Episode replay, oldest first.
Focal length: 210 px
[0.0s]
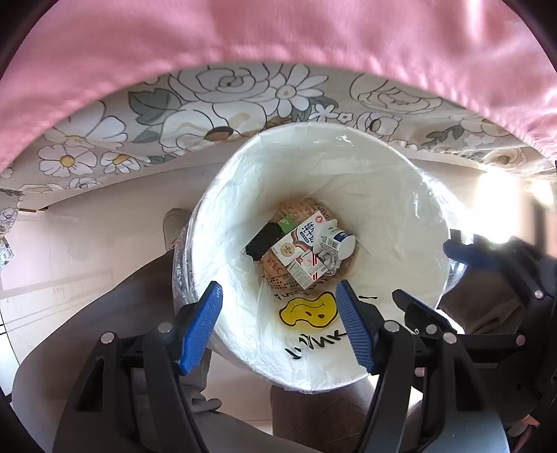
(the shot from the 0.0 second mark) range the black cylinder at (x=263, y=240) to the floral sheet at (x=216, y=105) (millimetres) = 290
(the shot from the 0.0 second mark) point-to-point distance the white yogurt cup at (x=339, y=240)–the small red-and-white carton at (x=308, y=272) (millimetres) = 81
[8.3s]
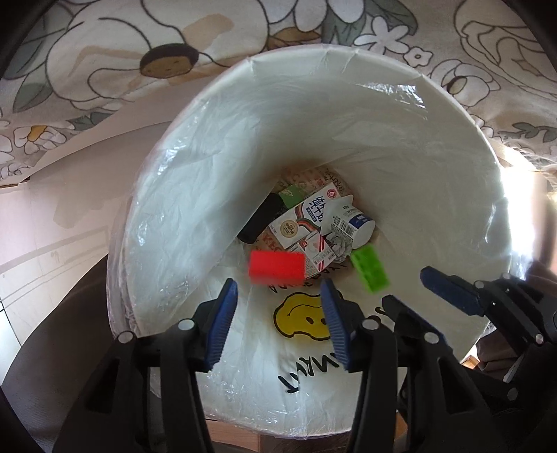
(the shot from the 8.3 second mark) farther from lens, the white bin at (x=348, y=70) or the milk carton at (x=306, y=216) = milk carton
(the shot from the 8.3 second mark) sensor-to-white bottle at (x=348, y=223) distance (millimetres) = 288
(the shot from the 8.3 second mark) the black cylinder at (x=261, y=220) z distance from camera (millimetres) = 315
